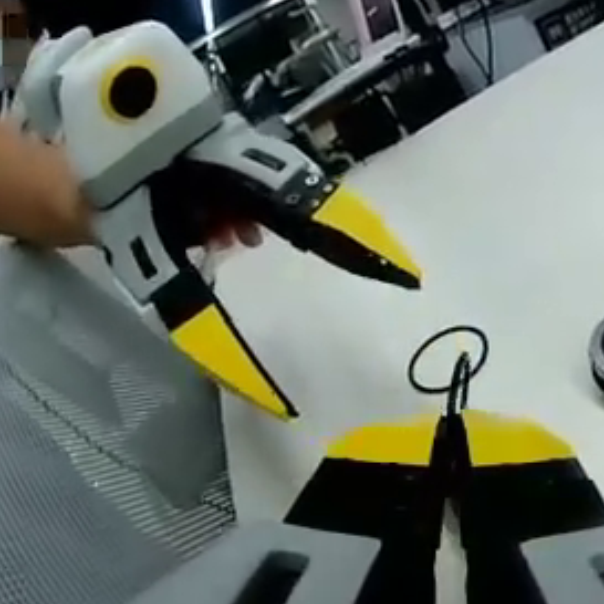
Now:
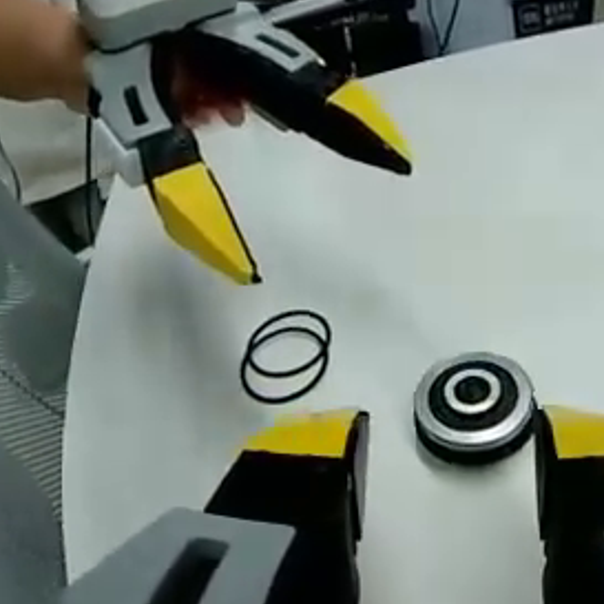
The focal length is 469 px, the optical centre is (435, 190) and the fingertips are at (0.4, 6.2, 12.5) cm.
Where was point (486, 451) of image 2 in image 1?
out of view
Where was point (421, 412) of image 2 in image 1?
[597, 358]
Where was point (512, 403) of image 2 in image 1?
out of view
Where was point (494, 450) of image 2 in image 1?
out of view
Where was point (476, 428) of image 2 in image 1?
out of view
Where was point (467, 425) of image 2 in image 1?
out of view
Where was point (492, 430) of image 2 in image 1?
out of view
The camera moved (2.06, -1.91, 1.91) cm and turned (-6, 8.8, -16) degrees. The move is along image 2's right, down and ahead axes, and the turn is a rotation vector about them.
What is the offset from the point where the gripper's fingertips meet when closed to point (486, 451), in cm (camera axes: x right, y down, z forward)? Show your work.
Match in image 1: out of view, so can't triangulate
Depth by eye: about 13.7 cm
Right of the camera: about 1.7 cm
Down from the camera: about 8.6 cm
Offset = (right, down, depth) - fingertips = (1.7, 8.6, 13.7) - (0.4, 6.2, 12.5) = (1.3, 2.4, 1.2) cm
Between the fingers? no
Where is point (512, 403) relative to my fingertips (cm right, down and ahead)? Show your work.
Match in image 1: out of view, so can't triangulate
Depth by eye: about 14.7 cm
Right of the camera: about 2.6 cm
Down from the camera: about 7.3 cm
Offset = (right, down, depth) - fingertips = (2.6, 7.3, 14.7) - (0.4, 6.2, 12.5) = (2.2, 1.1, 2.2) cm
Between the fingers? no
